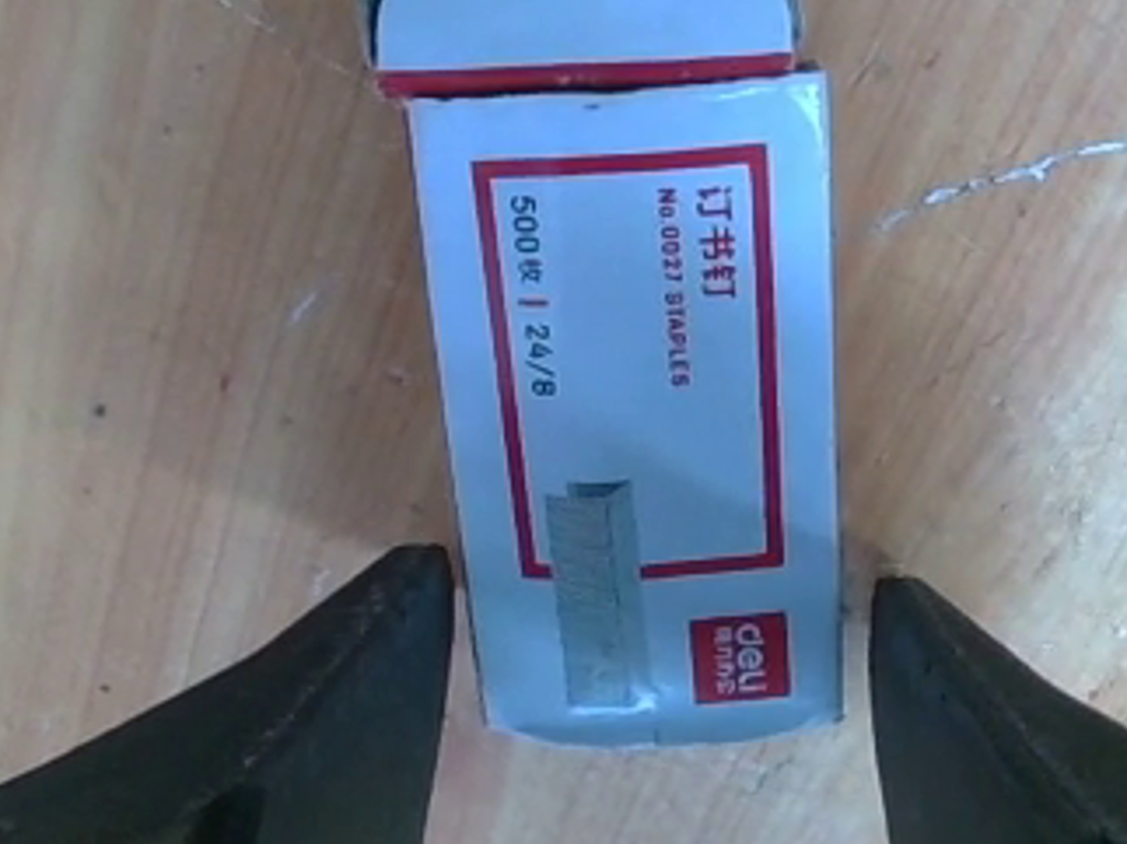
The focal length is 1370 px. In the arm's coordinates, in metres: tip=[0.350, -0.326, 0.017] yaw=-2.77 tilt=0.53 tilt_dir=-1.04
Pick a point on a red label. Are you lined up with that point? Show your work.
Red label: at (743, 653)
Where the gripper would land: (651, 588)
Error right in the image ≈ 0.010 m
Error up in the image ≈ -0.002 m
Image right, in the arm's axes = (cos(yaw), sin(yaw)) = (cos(-2.77), sin(-2.77)) = (-0.932, -0.363)
Image up, in the arm's axes = (-sin(yaw), cos(yaw)) = (0.363, -0.932)
Move = error right × image right + error up × image up = 0.010 × (-0.932, -0.363) + (-0.002) × (0.363, -0.932) = (-0.010, -0.002) m
New position = tip + move = (0.350, -0.326) + (-0.010, -0.002) = (0.340, -0.328) m
Length of the move = √((-0.010)² + (-0.002)²) = 0.010 m
Lined up (within 0.02 m)? 0.010 < 0.02, so yes
